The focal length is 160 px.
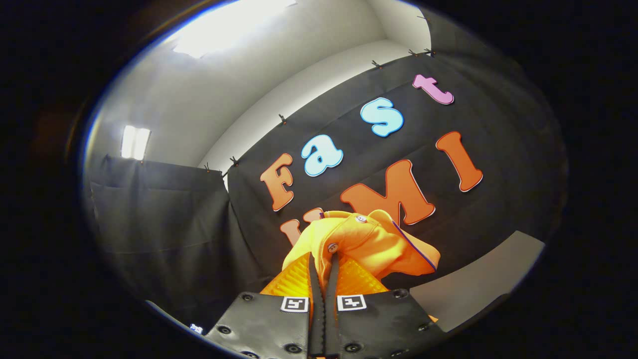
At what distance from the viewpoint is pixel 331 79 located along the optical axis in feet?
4.951

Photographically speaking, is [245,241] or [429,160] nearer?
[429,160]

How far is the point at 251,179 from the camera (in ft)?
3.429

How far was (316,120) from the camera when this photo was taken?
0.904 metres

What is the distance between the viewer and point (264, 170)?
1006 millimetres

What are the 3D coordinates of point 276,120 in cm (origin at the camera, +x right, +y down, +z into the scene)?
(-37.0, -55.1, 114.9)

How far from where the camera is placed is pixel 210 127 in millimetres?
1799

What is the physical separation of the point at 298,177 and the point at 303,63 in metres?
2.016

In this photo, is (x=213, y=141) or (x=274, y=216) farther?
(x=213, y=141)

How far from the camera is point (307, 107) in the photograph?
961 mm

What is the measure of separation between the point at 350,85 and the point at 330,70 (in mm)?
1128

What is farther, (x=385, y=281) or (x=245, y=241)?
(x=245, y=241)

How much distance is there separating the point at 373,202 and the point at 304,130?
24.44 inches

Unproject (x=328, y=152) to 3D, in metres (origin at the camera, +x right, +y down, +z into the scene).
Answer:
(0.024, -0.177, 0.836)

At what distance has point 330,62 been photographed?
1.573m

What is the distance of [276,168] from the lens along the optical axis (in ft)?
3.164

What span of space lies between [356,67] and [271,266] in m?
2.390
